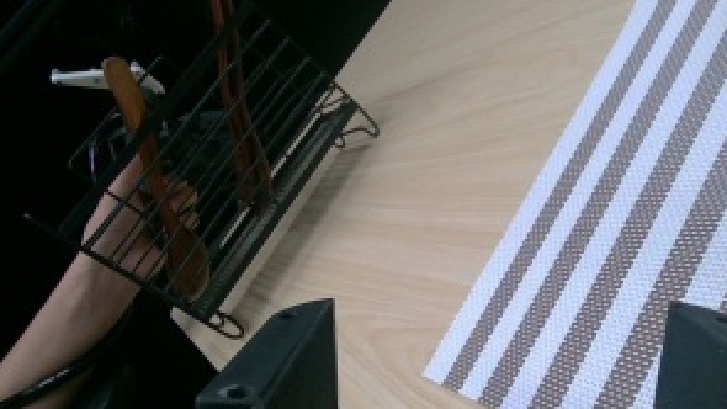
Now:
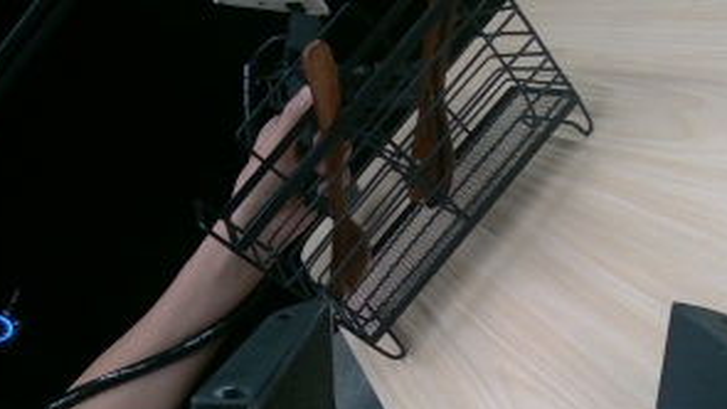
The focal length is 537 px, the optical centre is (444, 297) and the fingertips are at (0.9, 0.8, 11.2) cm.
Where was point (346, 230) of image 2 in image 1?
[181, 240]
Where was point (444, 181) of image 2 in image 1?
[259, 183]
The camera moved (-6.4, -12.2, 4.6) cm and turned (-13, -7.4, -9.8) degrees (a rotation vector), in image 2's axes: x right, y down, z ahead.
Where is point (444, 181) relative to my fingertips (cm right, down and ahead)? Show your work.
In image 1: (259, 183)
Lens distortion: small
With the camera's turn undone = (259, 183) rotated by (13, 7.4, 9.8) degrees = (355, 27)
Parallax in y = 27 - 181 = -154 px
Pixels from centre = 27 - 297 = -270 px
Depth = (focal length × move down - pixels from centre × move ahead) / parallax = (537 × (-12.2) - (-270) × 4.6) / (-154) = (-6551.4 - (-1242)) / (-154) = -5309.4 / (-154) = 34.5 cm
Right of the camera = (x - centre x) × depth / focal length = (444 - 444) × 34.5 / 537 = 0.0 cm
Down from the camera = (y - centre y) × depth / focal length = (181 - 297) × 34.5 / 537 = -7.5 cm
Offset = (right, down, depth) - fingertips = (0.0, -7.5, 34.5) - (0.9, 0.8, 11.2) = (-0.9, -8.3, 23.3) cm
Between the fingers? no
